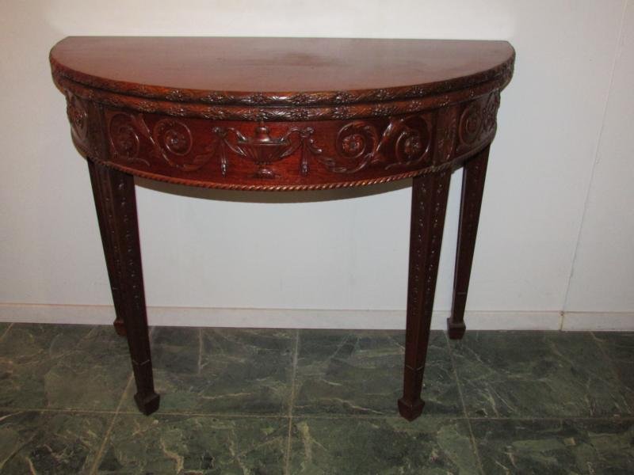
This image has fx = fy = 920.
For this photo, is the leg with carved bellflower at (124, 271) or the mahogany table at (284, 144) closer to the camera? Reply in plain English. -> The mahogany table, it seems.
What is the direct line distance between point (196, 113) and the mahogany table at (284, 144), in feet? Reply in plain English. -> Somewhere around 0.6 ft.
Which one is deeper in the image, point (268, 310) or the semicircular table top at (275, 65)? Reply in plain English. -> Point (268, 310).
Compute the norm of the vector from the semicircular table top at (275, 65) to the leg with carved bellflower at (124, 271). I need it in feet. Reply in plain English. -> About 1.9 ft, straight-line.
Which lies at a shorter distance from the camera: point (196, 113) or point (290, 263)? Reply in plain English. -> Going with point (196, 113).
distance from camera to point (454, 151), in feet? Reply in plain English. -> It's 6.2 ft away.
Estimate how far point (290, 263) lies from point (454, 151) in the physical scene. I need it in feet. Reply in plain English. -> Estimated: 2.6 ft.
